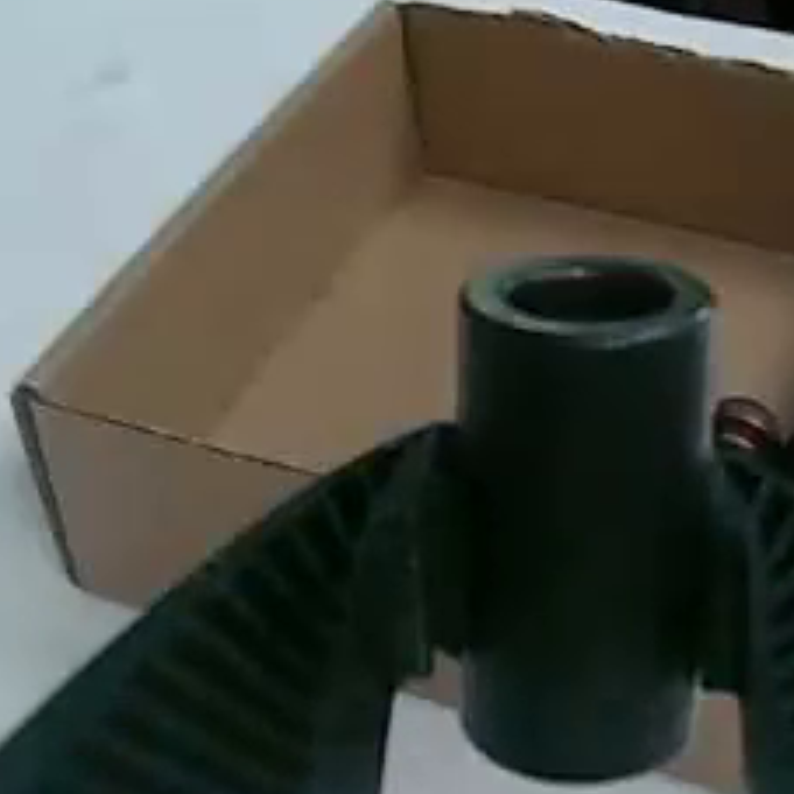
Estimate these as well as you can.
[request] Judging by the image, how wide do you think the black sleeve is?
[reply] 23 millimetres
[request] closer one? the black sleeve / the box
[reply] The black sleeve
